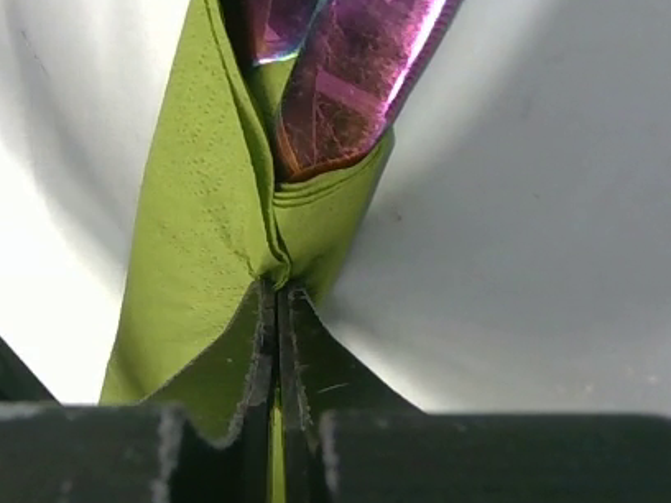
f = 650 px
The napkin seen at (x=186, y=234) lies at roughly 15 cm from the camera.
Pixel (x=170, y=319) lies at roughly 18 cm from the camera.
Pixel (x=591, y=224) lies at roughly 10 cm from the camera.
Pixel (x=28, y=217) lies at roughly 25 cm from the camera.
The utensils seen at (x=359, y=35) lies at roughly 9 cm from the camera.
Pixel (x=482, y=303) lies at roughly 12 cm from the camera.
